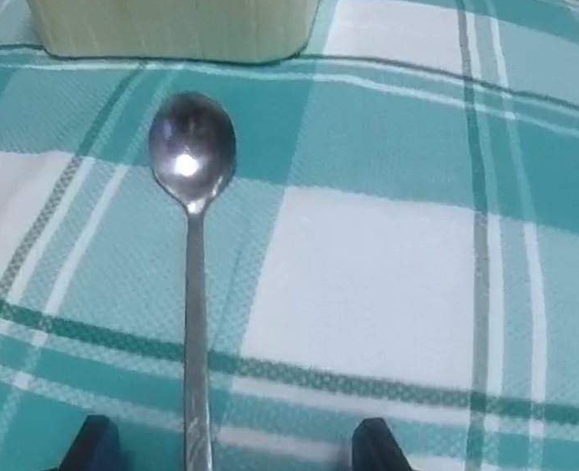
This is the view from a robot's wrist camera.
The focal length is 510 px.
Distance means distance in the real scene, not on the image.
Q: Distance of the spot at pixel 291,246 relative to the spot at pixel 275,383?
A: 5.2 cm.
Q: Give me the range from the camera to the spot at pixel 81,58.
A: 26.1 cm.
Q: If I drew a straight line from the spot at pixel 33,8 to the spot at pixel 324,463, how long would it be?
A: 26.5 cm.
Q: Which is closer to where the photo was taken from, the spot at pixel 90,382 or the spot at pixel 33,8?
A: The spot at pixel 90,382.
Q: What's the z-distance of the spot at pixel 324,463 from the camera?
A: 13.6 cm.
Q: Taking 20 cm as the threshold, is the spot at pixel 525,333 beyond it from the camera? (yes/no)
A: No.
